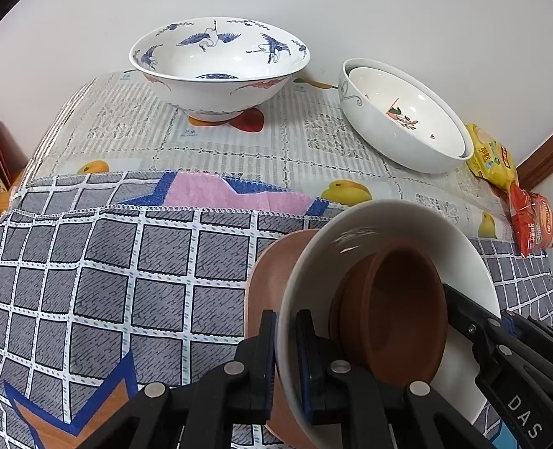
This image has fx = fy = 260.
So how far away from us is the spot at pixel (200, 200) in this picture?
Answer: about 19.1cm
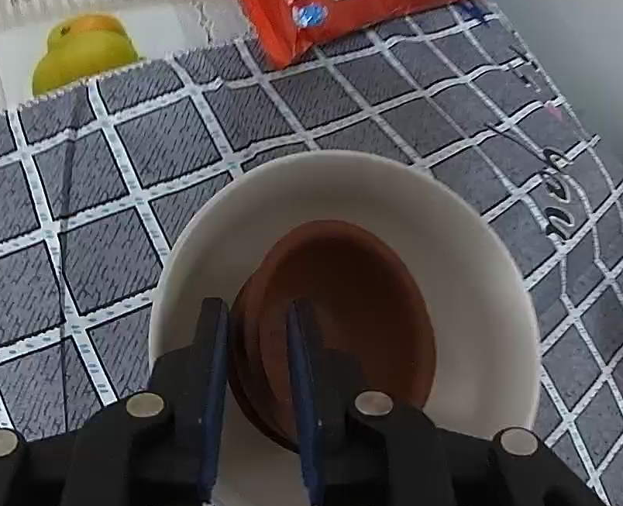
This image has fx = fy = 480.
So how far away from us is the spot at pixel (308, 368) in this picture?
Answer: about 9.1cm
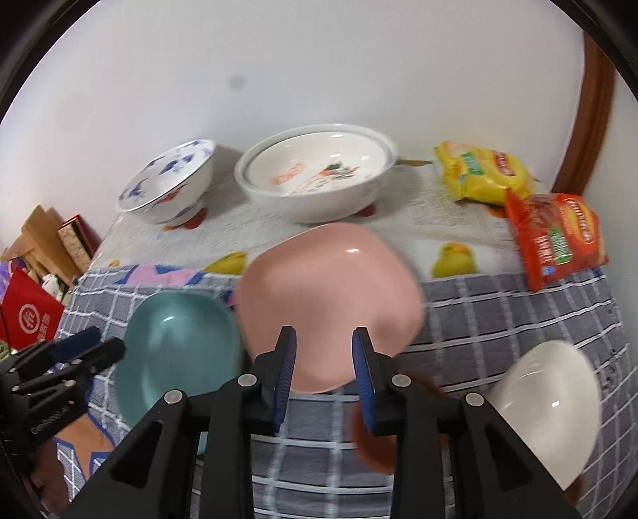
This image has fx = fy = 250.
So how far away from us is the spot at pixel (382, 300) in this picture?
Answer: about 20.6cm
